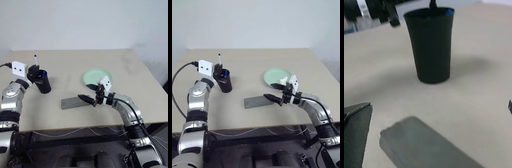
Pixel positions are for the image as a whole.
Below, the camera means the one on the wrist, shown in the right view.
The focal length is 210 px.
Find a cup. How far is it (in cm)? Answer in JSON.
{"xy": [431, 45], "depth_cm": 29.9}
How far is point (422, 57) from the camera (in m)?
0.315
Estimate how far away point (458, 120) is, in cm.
26.6
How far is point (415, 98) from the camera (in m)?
0.317
